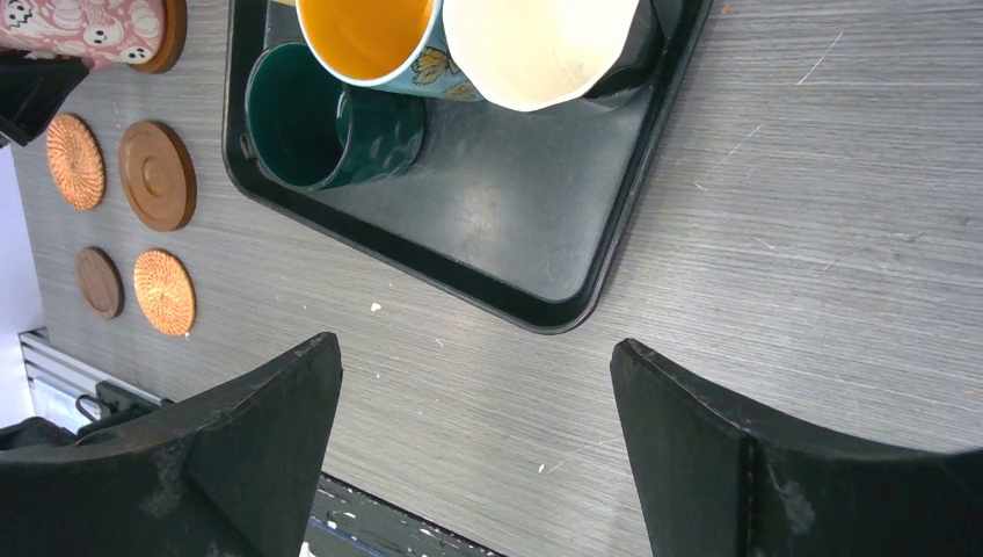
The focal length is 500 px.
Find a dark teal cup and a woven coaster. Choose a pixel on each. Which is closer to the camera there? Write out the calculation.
Dark teal cup: pixel (370, 136), depth ≈ 30.5 cm
Woven coaster: pixel (161, 283), depth ≈ 54.7 cm
Depths: 30.5 < 54.7
Answer: dark teal cup
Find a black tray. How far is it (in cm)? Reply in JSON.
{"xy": [500, 223], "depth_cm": 35.1}
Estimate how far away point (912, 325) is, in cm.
25.8
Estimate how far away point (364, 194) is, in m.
0.398
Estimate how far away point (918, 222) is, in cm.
24.7
